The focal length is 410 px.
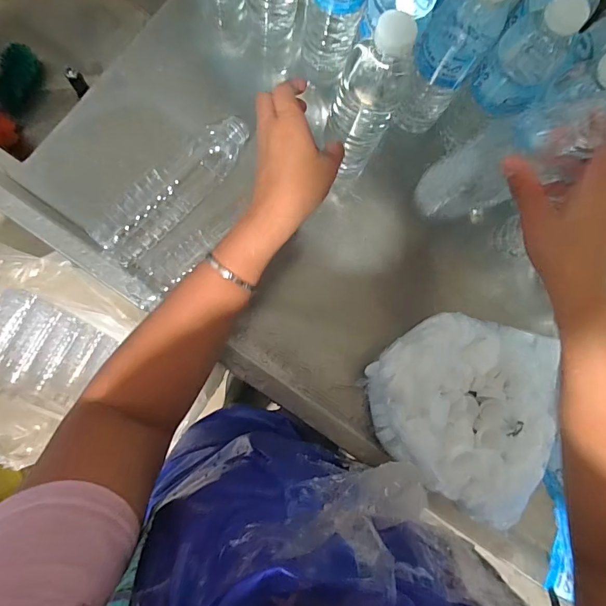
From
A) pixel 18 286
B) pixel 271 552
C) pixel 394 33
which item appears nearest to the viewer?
pixel 271 552

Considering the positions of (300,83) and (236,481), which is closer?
(236,481)

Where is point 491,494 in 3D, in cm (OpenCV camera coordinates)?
(19.6, 19.9, 42.9)

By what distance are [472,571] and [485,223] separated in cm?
40.6

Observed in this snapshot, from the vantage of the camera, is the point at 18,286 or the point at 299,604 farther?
the point at 18,286

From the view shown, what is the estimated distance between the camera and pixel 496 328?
18.78 inches

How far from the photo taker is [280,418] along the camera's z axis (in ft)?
1.907

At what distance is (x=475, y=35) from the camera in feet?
1.276

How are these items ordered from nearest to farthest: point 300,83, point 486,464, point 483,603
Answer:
point 483,603
point 300,83
point 486,464

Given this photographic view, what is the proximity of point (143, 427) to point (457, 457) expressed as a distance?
318mm

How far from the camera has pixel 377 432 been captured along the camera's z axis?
1.515ft

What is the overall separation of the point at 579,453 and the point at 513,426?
0.469ft

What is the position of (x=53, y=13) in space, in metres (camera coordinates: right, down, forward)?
(-0.529, -0.612, 0.873)

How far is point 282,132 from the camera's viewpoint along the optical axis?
34.8 centimetres

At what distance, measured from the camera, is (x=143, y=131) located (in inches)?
19.70

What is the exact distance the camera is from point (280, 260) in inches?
19.22

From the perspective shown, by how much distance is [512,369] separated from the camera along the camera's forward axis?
471 millimetres

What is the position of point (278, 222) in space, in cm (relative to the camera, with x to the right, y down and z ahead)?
(-2.0, -6.6, 34.0)

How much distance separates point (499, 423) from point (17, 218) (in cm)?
58.5

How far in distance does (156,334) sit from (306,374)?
0.207m

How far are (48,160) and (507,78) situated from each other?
1.616 ft

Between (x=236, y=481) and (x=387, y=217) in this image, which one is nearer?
(x=236, y=481)

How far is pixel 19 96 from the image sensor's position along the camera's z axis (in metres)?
0.842
